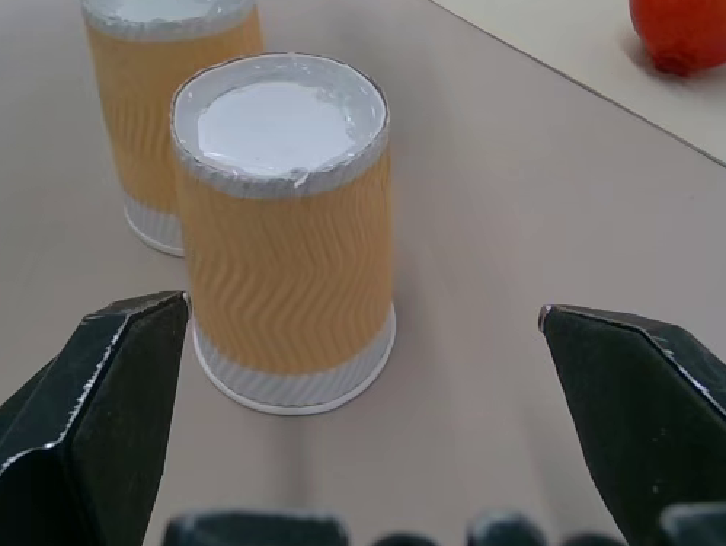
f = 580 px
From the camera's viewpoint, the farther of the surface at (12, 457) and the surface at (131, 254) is the surface at (131, 254).
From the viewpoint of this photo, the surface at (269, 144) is 13.0 centimetres away.
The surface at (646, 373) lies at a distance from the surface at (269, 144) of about 9.0 centimetres.
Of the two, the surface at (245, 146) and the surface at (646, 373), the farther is the surface at (245, 146).
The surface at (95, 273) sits 21.3 centimetres from the camera.
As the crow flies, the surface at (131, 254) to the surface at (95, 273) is 1.5 centimetres.
